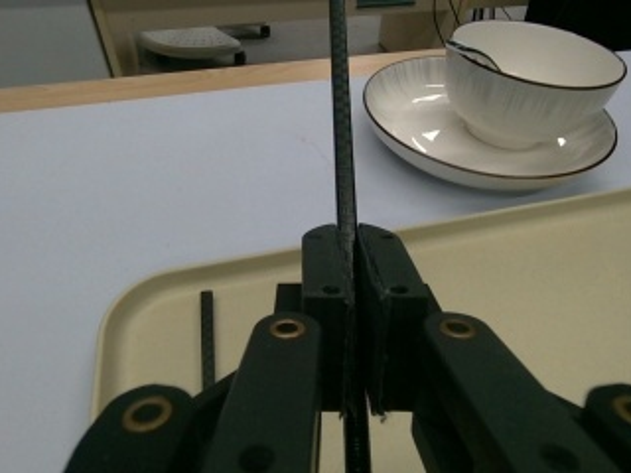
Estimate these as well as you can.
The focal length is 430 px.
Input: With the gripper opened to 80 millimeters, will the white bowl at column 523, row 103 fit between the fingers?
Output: No
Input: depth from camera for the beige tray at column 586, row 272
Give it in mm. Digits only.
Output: 238
